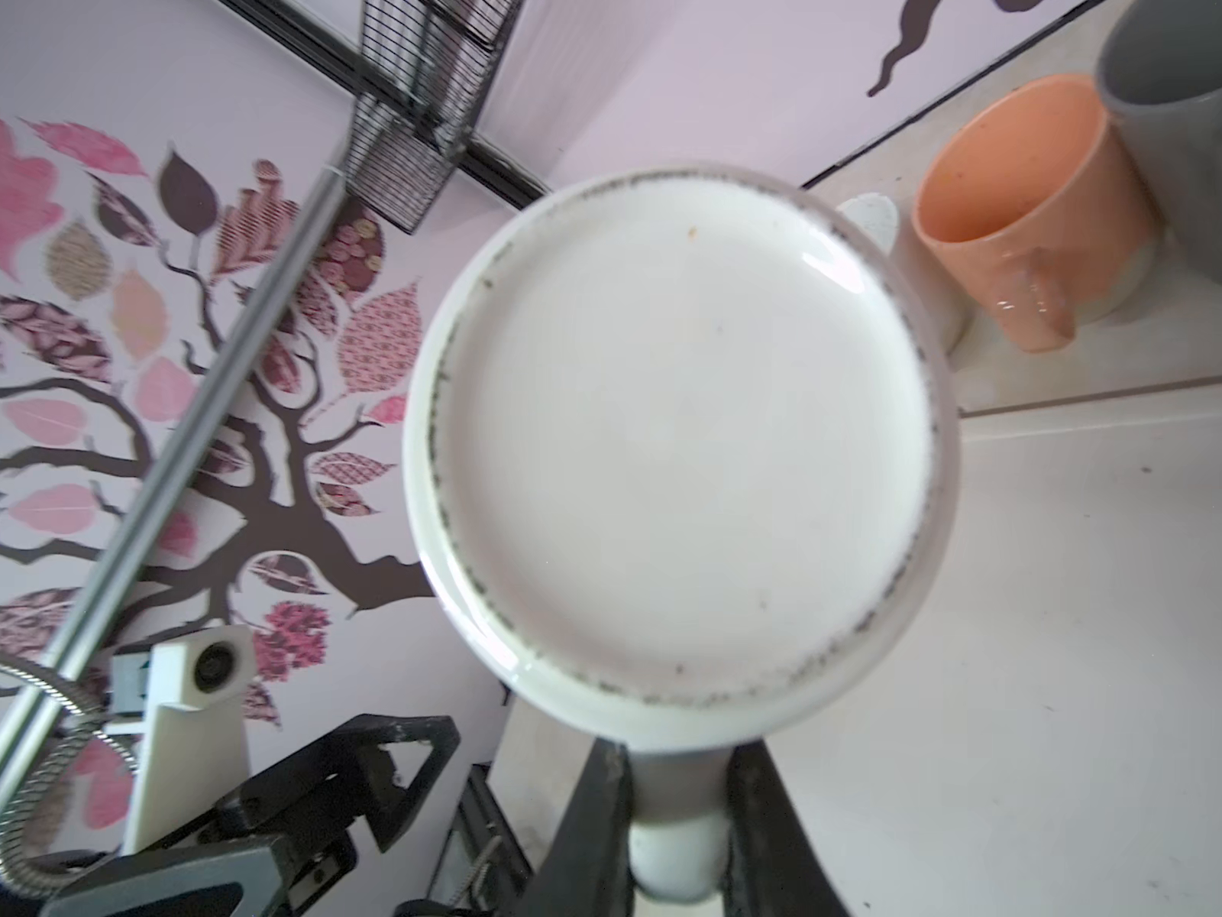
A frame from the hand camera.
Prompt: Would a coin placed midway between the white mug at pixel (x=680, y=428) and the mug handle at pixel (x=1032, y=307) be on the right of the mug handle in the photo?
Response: No

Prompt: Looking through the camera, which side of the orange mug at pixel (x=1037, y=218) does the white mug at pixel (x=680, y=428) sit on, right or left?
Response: Left

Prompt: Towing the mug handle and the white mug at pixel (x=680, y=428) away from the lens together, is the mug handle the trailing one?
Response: No

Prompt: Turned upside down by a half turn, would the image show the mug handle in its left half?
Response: Yes

